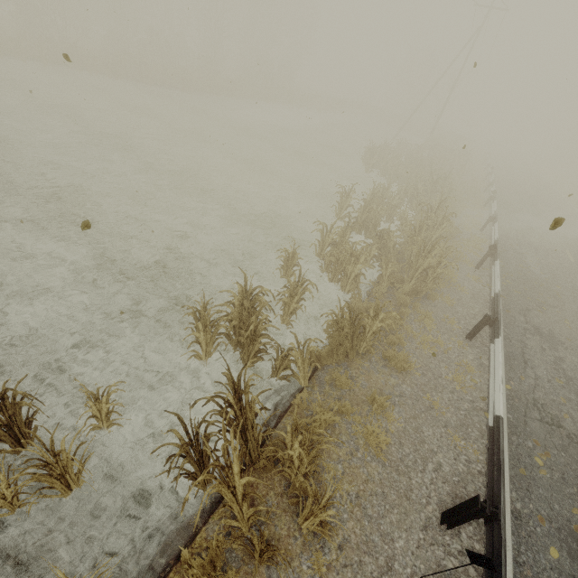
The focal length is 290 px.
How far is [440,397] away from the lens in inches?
250

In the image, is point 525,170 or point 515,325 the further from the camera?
point 525,170

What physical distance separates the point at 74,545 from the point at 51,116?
19.2 m

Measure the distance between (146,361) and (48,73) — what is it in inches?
1100

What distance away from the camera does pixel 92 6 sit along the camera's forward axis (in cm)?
3450

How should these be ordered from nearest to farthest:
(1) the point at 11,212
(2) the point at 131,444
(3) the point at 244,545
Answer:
(3) the point at 244,545
(2) the point at 131,444
(1) the point at 11,212

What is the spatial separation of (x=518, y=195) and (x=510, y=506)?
26806mm

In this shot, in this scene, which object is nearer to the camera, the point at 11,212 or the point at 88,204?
the point at 11,212

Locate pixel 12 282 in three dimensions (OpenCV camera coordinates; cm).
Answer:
(-630, -15, 658)

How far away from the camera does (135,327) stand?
648 cm

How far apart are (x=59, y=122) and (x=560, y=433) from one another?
22.6 metres

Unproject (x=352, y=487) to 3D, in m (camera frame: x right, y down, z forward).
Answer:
(1.01, 3.15, 4.59)

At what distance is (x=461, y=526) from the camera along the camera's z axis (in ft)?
14.7

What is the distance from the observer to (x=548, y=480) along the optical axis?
520 centimetres

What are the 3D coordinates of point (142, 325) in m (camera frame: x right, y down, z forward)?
(-3.33, 0.83, 6.55)

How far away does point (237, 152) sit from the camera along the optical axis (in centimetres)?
1817

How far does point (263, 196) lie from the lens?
1398 centimetres

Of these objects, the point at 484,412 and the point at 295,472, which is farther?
the point at 484,412

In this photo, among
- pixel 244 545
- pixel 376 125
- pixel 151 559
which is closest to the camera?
pixel 244 545

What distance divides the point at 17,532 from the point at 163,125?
20822mm

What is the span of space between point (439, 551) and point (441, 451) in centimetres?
157

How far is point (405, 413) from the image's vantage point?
5.85m
